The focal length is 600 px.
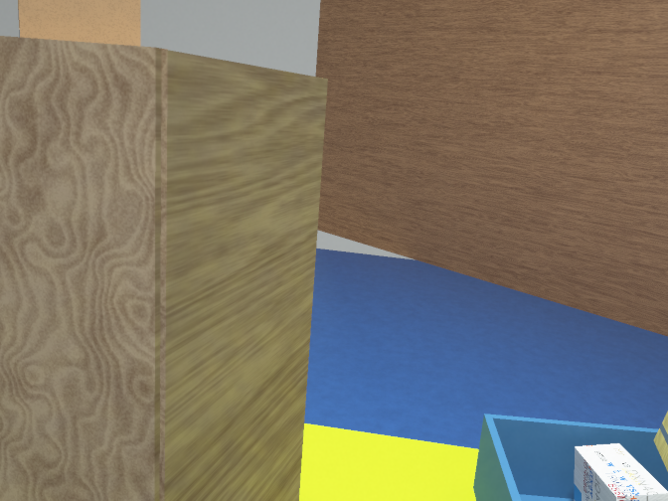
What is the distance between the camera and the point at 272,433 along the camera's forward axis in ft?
1.693

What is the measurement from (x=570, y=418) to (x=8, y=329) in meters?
2.707

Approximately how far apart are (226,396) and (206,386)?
33 millimetres

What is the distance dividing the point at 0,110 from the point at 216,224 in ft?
0.426

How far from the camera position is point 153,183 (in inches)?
12.49

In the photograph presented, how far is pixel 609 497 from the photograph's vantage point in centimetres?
69.1

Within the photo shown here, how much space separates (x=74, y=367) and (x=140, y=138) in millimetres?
145

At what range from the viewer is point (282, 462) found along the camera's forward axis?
550 mm

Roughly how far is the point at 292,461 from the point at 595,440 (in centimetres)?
48.2

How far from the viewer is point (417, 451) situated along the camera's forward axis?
37.36 inches

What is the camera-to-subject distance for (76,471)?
0.380m

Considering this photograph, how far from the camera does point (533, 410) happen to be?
271.7 cm

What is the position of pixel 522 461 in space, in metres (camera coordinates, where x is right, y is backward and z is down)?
(0.269, -0.838, 0.301)

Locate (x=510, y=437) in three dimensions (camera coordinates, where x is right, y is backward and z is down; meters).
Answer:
(0.249, -0.831, 0.265)

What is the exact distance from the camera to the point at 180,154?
328 millimetres

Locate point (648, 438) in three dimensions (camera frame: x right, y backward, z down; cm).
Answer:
(44.2, -81.5, 26.5)

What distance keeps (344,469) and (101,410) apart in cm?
59.9

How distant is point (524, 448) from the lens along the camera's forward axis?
0.833 meters
